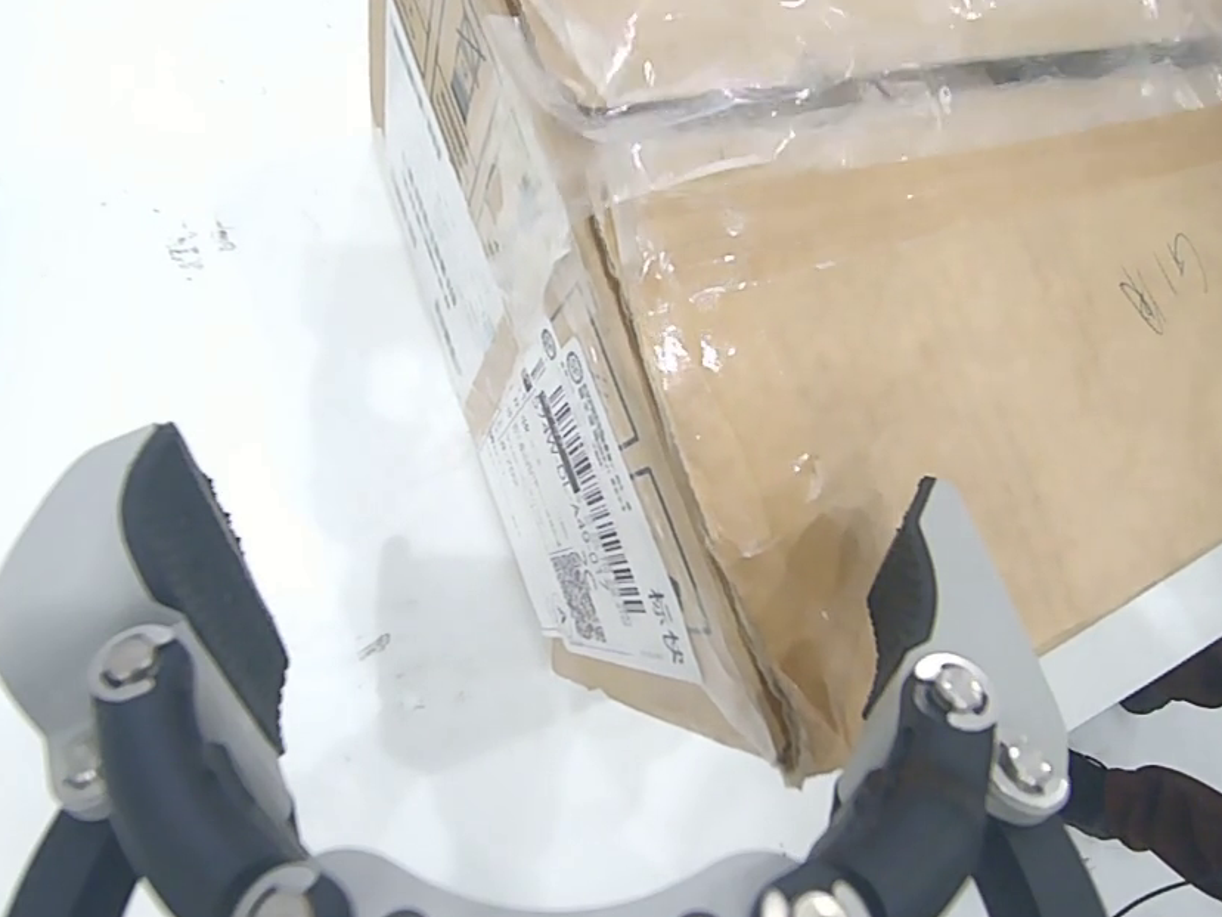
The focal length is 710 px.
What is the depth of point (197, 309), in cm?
26.6
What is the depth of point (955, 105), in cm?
15.3
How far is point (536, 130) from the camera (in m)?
0.131
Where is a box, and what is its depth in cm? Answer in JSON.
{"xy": [855, 104], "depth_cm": 14.5}
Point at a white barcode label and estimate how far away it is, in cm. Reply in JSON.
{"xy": [579, 532], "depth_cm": 18.6}
